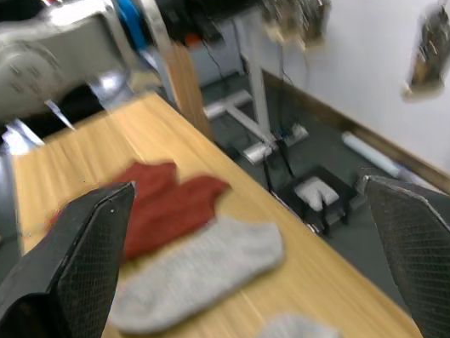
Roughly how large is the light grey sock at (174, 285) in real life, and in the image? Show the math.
True size ≈ 18.8 cm
Endpoints: (113, 323), (274, 225)
Size in the image = √((274 − 113)² + (323 − 225)²) = 188 px
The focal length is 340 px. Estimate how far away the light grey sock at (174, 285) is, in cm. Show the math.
Distance from the camera = focal length × true size ÷ size in the image = 340 × 18.8 ÷ 188 = 34.0 cm
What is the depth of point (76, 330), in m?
0.06
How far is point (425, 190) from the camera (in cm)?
8.2
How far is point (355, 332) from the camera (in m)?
0.27
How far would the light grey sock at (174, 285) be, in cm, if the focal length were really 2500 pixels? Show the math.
Distance from the camera = focal length × true size ÷ size in the image = 2500 × 18.8 ÷ 188 = 250.0 cm
